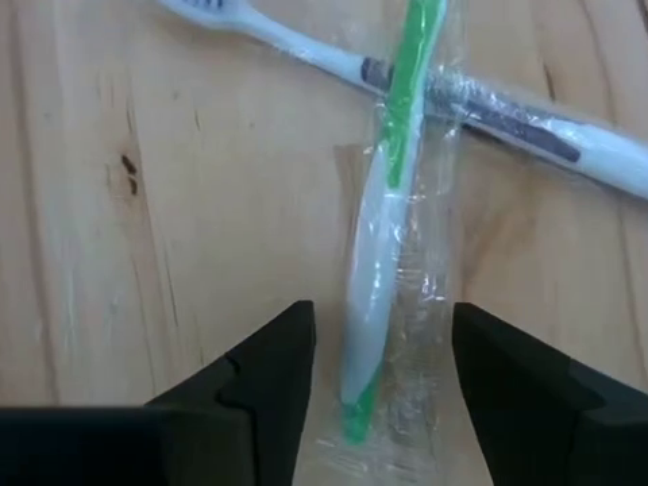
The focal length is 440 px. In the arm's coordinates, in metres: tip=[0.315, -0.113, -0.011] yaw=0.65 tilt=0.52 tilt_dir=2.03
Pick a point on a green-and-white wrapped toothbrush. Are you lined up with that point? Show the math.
Green-and-white wrapped toothbrush: pixel (382, 243)
Spot straight below the gripper: (382, 318)
Offset right in the picture ≈ 0.000 m
Offset up in the picture ≈ 0.019 m
Picture right, in the arm's axes = (cos(yaw), sin(yaw)) = (cos(0.65), sin(0.65)) = (0.796, 0.605)
Picture up, in the arm's axes = (-sin(yaw), cos(yaw)) = (-0.605, 0.796)
Move = offset right × picture right + offset up × picture up = 0.000 × (0.796, 0.605) + 0.019 × (-0.605, 0.796) = (-0.011, 0.015) m
Goal = tip + move = (0.315, -0.113) + (-0.011, 0.015) = (0.304, -0.098) m
Length of the move = √((-0.011)² + 0.015²) = 0.019 m
Lined up (within 0.02 m)? 0.019 < 0.02, so yes
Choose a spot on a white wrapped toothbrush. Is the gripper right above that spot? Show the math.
White wrapped toothbrush: pixel (544, 135)
Spot straight below the gripper: (382, 318)
Offset right in the picture ≈ 0.046 m
Offset up in the picture ≈ 0.051 m
Picture right, in the arm's axes = (cos(yaw), sin(yaw)) = (cos(0.65), sin(0.65)) = (0.796, 0.605)
Picture up, in the arm's axes = (-sin(yaw), cos(yaw)) = (-0.605, 0.796)
Move = offset right × picture right + offset up × picture up = 0.046 × (0.796, 0.605) + 0.051 × (-0.605, 0.796) = (0.006, 0.068) m
Goal = tip + move = (0.315, -0.113) + (0.006, 0.068) = (0.321, -0.045) m
Length of the move = √(0.006² + 0.068²) = 0.068 m
Lined up (within 0.02 m)? 0.068 ≥ 0.02, so no
